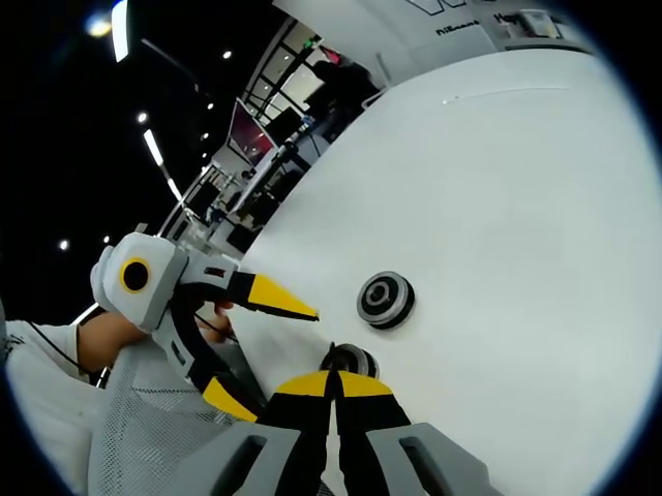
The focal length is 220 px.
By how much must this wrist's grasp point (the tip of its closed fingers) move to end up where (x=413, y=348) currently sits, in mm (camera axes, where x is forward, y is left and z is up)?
(5, -49, 5)

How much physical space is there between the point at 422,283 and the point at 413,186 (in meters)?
0.132

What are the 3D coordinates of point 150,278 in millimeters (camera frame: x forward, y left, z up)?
(125, 141, -11)

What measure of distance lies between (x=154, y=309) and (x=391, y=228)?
0.764 ft

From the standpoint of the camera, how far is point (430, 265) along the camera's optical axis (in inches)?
6.26

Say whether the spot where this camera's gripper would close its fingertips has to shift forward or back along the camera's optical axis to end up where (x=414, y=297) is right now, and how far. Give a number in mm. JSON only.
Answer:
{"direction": "forward", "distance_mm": 22}

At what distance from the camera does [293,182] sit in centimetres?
232.6

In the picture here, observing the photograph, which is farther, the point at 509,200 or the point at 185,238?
the point at 185,238

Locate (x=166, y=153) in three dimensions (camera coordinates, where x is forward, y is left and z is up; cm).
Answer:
(257.6, 288.3, 189.8)

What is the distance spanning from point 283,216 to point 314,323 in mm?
367

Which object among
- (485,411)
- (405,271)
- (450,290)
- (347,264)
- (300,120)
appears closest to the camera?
(485,411)

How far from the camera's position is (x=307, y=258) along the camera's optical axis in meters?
0.301

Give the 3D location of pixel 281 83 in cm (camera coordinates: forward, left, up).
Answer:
(264.1, 86.0, 300.3)

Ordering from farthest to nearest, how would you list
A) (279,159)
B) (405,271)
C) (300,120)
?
(300,120) > (279,159) > (405,271)

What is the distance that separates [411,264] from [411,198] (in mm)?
88

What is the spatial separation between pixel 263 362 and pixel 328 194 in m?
0.302

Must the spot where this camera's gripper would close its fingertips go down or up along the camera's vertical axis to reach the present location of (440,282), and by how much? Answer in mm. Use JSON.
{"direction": "up", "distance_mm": 48}

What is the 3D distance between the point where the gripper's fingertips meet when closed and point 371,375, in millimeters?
25

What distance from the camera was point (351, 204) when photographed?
30.7cm

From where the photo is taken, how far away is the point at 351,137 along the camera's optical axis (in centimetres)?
56.6

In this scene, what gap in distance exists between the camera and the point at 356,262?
8.79 inches

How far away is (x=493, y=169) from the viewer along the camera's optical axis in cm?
15.6

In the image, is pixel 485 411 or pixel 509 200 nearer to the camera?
pixel 485 411

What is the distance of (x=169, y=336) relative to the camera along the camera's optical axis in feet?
0.447

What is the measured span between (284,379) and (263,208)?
339.2 centimetres

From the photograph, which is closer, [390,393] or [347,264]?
[390,393]

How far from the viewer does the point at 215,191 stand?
9.598 feet
